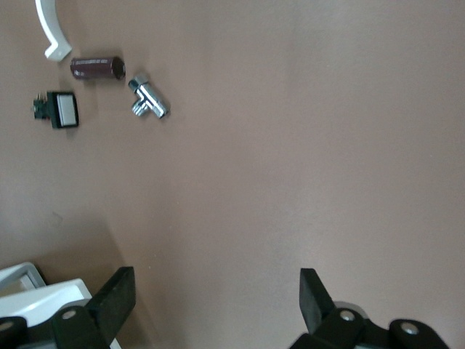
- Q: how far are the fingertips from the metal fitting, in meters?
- 0.273 m.
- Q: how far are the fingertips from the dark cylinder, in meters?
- 0.320 m.
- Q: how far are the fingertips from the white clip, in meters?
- 0.386 m.
